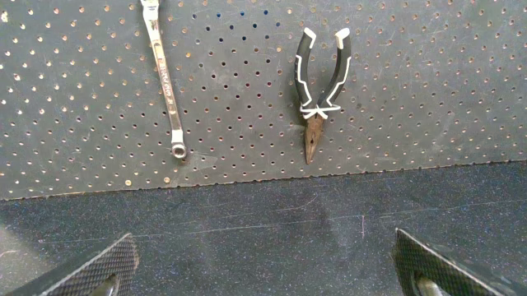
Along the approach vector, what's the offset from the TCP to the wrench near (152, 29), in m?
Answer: 0.223 m.
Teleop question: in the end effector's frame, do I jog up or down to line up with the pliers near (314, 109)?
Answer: It's down in the gripper's frame.
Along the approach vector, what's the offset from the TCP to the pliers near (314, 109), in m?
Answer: 0.231 m.
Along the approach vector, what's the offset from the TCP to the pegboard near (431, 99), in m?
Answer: 0.272 m.
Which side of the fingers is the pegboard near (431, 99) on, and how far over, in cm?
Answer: Best guess: 20.3 cm to the right.
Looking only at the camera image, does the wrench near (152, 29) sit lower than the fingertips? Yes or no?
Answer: No.
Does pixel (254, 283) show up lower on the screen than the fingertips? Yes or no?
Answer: Yes.
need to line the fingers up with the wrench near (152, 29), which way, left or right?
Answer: The answer is left.
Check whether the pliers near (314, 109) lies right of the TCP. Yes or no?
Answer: yes
